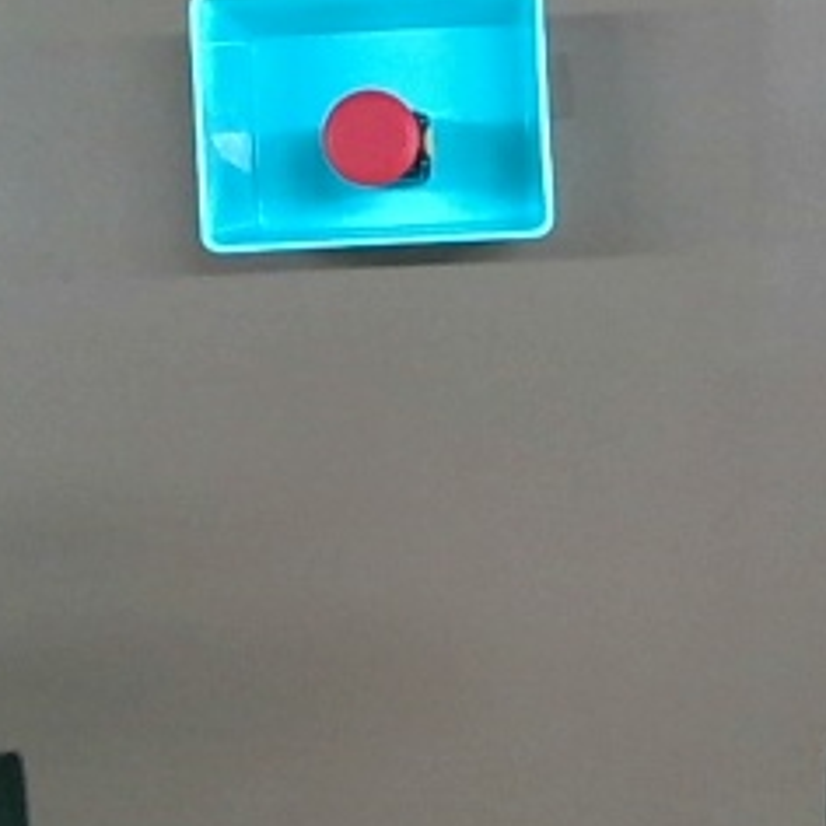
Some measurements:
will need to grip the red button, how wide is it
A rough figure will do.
4 centimeters

